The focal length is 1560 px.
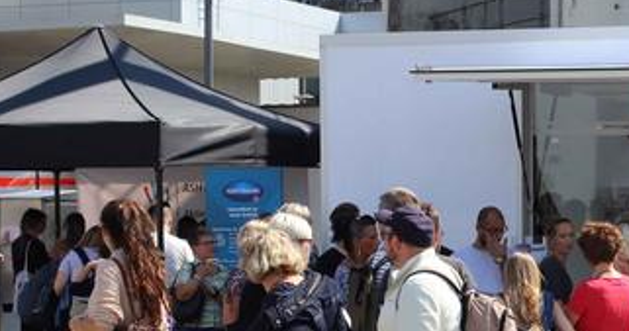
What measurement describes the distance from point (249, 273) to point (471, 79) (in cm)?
324

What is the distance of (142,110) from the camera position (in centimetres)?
1187

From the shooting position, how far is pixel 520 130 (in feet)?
35.0

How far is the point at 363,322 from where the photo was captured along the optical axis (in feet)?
26.5

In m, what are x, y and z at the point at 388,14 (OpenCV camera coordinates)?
(0.93, -1.88, 19.53)

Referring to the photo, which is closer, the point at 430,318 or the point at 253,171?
the point at 430,318

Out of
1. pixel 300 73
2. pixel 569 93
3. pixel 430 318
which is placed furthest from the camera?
pixel 300 73

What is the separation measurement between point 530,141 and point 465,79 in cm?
103

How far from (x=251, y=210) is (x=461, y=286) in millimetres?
5712

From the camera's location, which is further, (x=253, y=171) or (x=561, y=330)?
(x=253, y=171)

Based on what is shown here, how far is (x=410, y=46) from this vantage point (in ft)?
35.7

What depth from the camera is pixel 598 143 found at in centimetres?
1146

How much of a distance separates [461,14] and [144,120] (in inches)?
358

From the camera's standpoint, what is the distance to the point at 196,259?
1108cm

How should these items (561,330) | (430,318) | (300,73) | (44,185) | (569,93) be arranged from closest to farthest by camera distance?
1. (430,318)
2. (561,330)
3. (569,93)
4. (44,185)
5. (300,73)

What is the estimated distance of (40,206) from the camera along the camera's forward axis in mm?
17694

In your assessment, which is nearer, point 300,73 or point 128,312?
point 128,312

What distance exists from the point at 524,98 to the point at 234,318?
3804 mm

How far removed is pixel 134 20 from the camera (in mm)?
33099

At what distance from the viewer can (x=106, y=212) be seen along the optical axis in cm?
722

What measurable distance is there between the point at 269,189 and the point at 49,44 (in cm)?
2246

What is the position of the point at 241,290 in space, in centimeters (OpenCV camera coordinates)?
(-35, 60, 757)

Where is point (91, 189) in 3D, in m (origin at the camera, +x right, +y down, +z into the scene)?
(-2.04, 0.22, 14.71)
